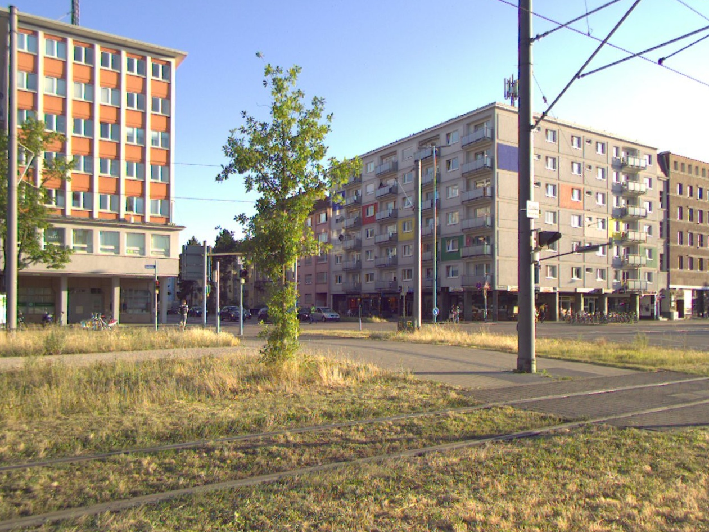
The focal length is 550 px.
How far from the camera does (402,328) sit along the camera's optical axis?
21453 millimetres

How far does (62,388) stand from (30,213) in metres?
32.2

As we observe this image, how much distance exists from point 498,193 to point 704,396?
49.5 m

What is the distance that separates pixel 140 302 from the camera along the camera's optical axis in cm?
5157

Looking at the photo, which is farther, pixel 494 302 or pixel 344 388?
pixel 494 302

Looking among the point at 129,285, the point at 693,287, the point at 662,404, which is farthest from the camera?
the point at 693,287

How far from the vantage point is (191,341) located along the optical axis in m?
16.6

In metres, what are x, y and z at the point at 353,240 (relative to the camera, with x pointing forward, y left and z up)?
(74.74, 0.21, 3.18)

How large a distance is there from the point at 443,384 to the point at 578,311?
58.6 meters

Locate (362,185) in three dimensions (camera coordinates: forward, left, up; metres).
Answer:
(74.78, -0.89, 10.32)

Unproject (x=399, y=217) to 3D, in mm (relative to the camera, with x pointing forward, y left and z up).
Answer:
(68414, -5284, 5666)

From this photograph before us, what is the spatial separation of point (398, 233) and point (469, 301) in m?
11.9

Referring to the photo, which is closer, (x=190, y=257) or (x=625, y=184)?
(x=190, y=257)

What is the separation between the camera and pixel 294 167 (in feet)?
34.9

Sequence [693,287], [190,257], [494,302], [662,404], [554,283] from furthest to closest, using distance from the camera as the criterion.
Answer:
1. [693,287]
2. [494,302]
3. [554,283]
4. [190,257]
5. [662,404]

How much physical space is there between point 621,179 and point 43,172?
63.7m

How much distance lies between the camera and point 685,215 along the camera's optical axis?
3097 inches

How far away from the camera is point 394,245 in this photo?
68789mm

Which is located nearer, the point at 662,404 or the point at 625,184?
the point at 662,404

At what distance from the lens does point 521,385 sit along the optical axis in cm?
1002

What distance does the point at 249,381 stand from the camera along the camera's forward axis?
925cm

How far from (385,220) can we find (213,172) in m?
62.1

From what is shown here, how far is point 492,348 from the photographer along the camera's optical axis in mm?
16006
